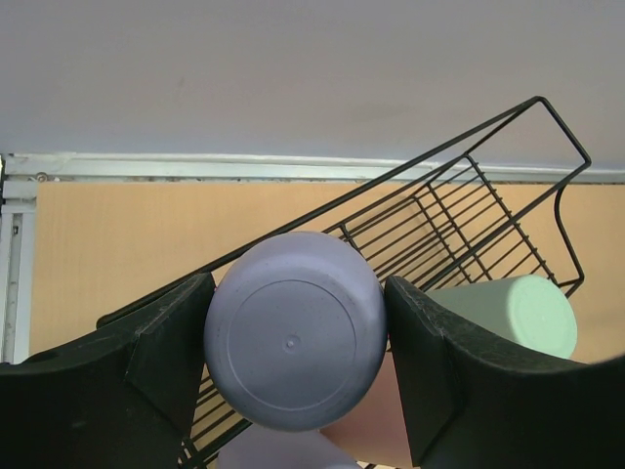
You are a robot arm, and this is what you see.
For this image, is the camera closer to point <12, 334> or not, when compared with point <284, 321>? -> no
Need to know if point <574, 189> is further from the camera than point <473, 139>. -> yes
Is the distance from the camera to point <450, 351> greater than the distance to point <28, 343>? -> no
